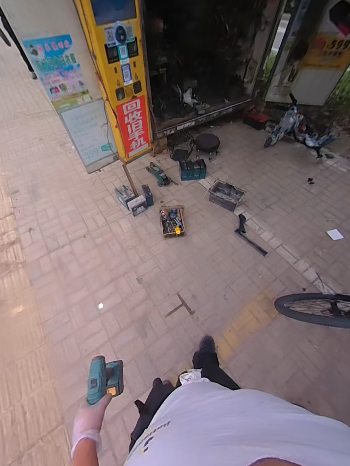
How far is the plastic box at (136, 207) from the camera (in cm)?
185.1
